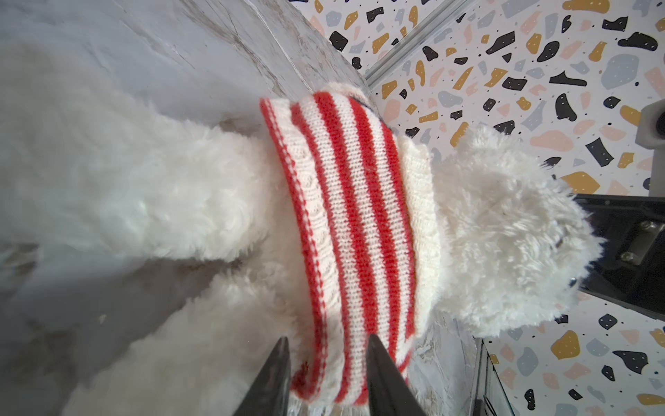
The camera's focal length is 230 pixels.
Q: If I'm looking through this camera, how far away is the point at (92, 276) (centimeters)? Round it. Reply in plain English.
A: The camera is 10 cm from the point at (92, 276).
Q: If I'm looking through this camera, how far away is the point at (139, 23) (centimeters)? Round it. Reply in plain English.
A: The camera is 17 cm from the point at (139, 23).
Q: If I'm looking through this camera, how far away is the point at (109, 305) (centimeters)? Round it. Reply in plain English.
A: The camera is 10 cm from the point at (109, 305).
